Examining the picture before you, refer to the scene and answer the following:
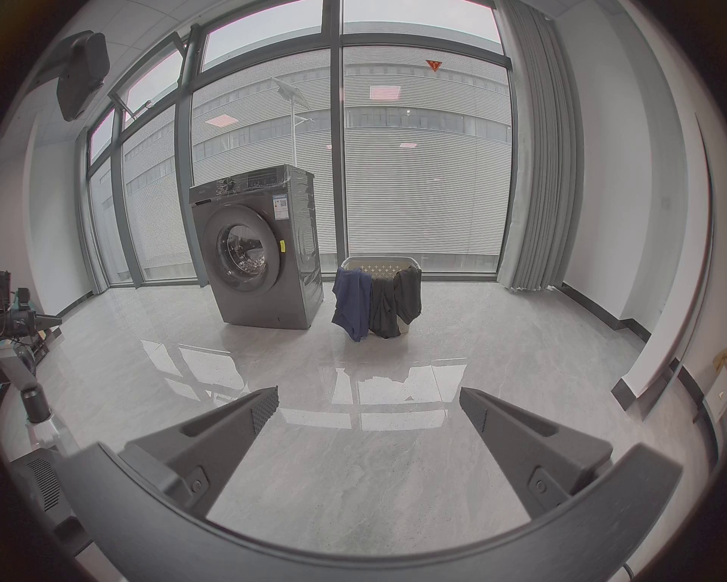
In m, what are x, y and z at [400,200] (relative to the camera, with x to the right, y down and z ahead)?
(0.293, -0.721, 1.471)

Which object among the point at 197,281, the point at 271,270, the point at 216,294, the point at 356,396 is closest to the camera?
the point at 356,396

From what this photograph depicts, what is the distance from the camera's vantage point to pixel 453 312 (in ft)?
3.951

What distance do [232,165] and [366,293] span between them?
5.378ft

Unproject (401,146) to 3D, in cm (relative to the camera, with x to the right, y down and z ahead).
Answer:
(29.0, -110.6, 128.9)

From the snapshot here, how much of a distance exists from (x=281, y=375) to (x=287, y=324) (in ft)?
1.100

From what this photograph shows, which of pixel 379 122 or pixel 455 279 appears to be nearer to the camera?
pixel 379 122

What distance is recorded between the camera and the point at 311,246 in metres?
1.080

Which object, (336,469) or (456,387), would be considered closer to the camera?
(336,469)

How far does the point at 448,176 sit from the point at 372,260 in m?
1.012

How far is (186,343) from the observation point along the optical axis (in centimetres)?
91.7

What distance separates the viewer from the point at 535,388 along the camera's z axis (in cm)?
61.8

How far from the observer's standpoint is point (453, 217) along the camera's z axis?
151.3cm

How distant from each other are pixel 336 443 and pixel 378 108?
1974 millimetres

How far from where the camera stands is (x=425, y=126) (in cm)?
120.6

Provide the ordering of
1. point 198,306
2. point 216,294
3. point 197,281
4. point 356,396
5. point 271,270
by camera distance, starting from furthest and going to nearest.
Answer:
1. point 197,281
2. point 198,306
3. point 216,294
4. point 271,270
5. point 356,396

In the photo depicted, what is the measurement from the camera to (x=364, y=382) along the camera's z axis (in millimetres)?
748

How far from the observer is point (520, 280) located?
138.4 centimetres

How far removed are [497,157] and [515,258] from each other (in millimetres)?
874

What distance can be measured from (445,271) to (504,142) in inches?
50.40

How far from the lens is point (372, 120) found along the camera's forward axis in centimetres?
120.4

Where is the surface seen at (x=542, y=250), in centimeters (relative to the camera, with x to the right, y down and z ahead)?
(146.3, -33.3, 124.6)
